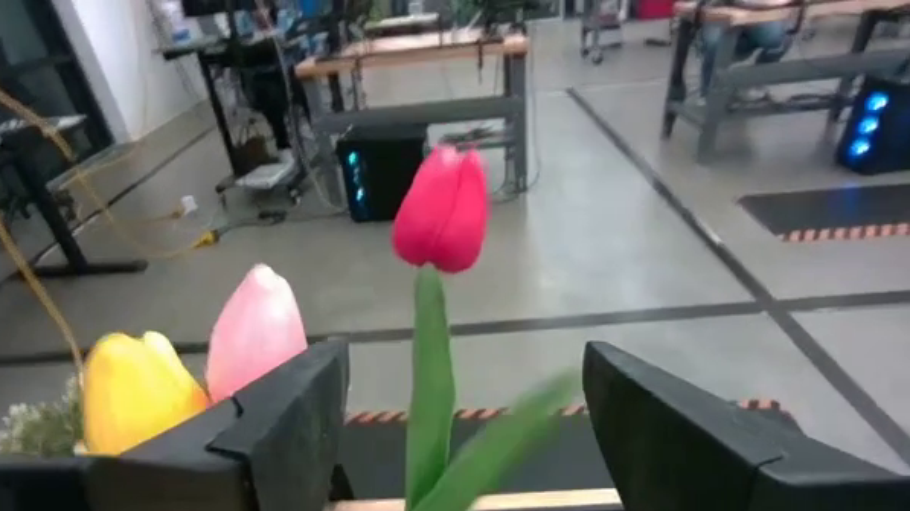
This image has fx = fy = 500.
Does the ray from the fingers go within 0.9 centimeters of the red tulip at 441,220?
nope
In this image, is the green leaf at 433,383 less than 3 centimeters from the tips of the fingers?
nope
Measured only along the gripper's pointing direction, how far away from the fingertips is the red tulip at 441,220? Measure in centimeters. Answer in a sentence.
The forward offset of the red tulip at 441,220 from the gripper's fingertips along the gripper's axis is 5.0 centimeters.
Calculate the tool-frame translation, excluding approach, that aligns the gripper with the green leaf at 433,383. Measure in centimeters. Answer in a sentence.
To center the green leaf at 433,383 on the tool axis, the gripper moves 0.9 centimeters left and 2.8 centimeters down.
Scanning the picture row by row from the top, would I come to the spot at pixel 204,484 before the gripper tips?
Nope.
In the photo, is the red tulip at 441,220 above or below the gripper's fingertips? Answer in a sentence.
In the photo, the red tulip at 441,220 is above the gripper's fingertips.
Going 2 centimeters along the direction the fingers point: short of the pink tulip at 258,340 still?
yep
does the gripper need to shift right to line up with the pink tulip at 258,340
nope
